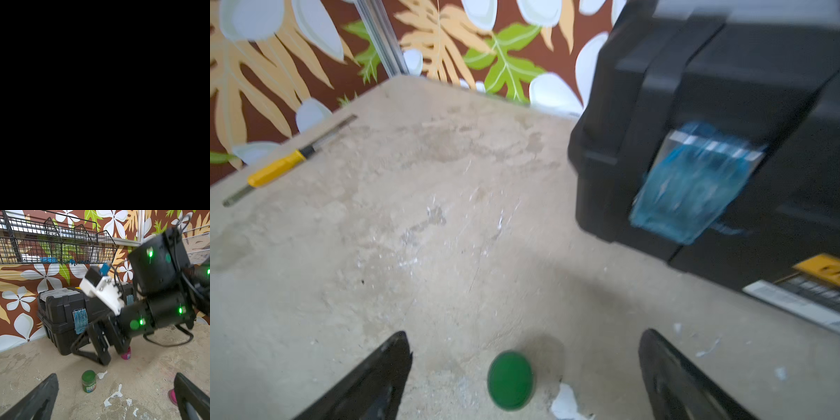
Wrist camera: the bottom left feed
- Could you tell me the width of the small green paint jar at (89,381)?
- 3.3 centimetres
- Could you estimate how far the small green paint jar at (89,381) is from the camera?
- 27.1 centimetres
